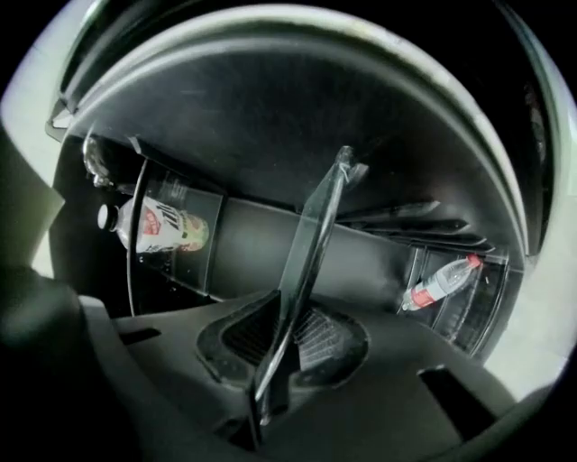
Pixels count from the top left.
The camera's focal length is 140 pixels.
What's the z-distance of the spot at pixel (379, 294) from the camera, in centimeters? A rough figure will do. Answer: 34 cm
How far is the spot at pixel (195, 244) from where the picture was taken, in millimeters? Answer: 267 mm
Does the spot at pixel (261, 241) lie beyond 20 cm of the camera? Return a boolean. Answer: True
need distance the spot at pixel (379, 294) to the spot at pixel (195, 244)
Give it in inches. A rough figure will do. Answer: 20 in
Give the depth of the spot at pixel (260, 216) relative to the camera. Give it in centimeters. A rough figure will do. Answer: 32 cm
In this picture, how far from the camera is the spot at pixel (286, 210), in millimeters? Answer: 322 mm
